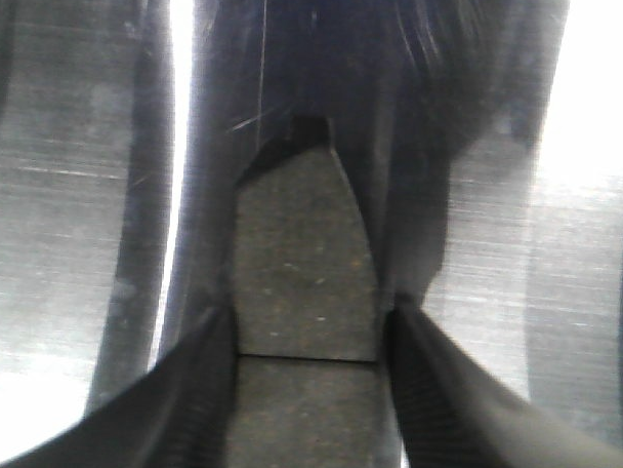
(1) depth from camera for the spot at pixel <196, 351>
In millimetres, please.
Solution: 90 mm
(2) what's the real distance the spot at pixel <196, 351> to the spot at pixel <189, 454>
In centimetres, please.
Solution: 1.9 cm
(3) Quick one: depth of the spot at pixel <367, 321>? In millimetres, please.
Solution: 112 mm
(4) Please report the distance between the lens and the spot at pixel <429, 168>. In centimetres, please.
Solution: 12.7 cm
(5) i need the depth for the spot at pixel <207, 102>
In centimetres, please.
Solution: 12.6 cm
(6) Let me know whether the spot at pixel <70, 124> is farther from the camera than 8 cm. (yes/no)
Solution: yes
